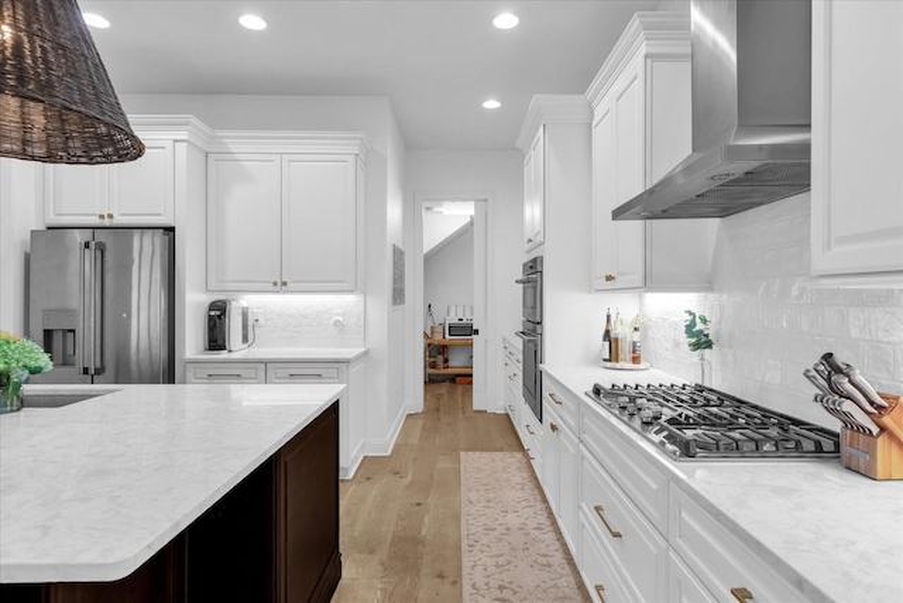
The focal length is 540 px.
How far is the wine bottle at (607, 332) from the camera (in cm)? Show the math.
Edge pixels: (607, 309), (607, 362)
Physical size ≈ 30.8 cm
Size in pixels = 362 - 309 = 53 px
Depth = focal length * physical size / size in pixels = 540 * 30.8 / 53 = 313.8 cm
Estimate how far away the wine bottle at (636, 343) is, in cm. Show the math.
Edge pixels: (636, 315), (636, 364)
Physical size ≈ 27.7 cm
Size in pixels = 364 - 315 = 49 px
Depth = focal length * physical size / size in pixels = 540 * 27.7 / 49 = 305.3 cm
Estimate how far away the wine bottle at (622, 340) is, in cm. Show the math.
Edge pixels: (618, 311), (618, 362)
Physical size ≈ 29.1 cm
Size in pixels = 362 - 311 = 51 px
Depth = focal length * physical size / size in pixels = 540 * 29.1 / 51 = 308.1 cm
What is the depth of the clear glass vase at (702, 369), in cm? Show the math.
Edge pixels: (703, 349), (703, 385)
Physical size ≈ 16.0 cm
Size in pixels = 385 - 349 = 36 px
Depth = focal length * physical size / size in pixels = 540 * 16.0 / 36 = 240.0 cm
